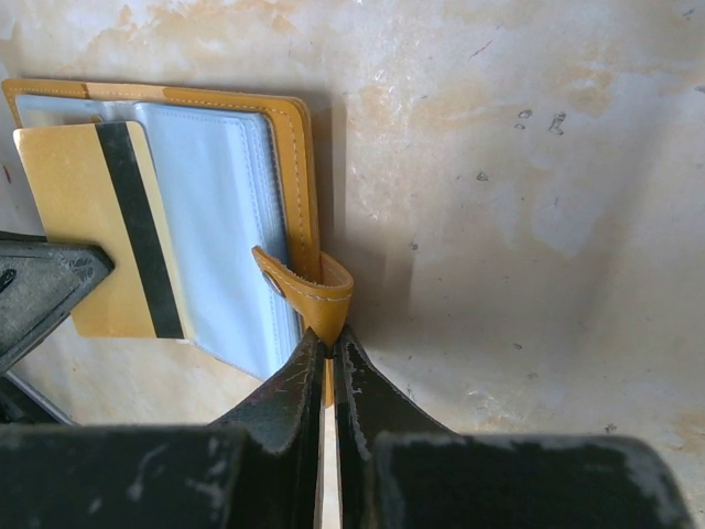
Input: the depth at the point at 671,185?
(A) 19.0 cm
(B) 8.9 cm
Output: (B)
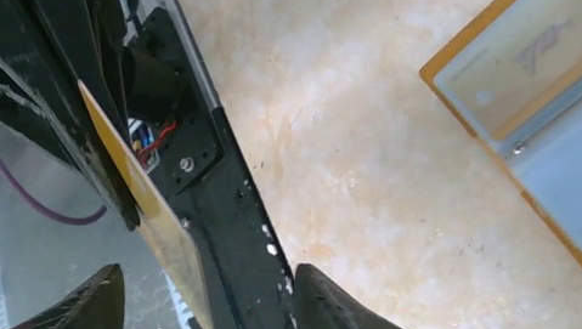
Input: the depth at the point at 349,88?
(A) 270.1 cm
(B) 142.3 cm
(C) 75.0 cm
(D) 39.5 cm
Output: (D)
